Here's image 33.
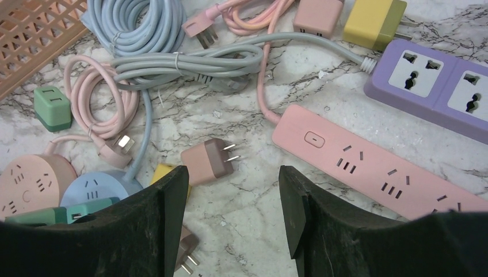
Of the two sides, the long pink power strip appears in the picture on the right.
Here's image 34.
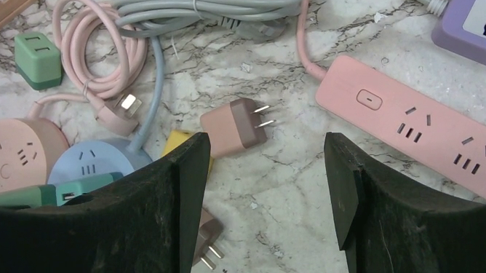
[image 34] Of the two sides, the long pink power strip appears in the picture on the right.
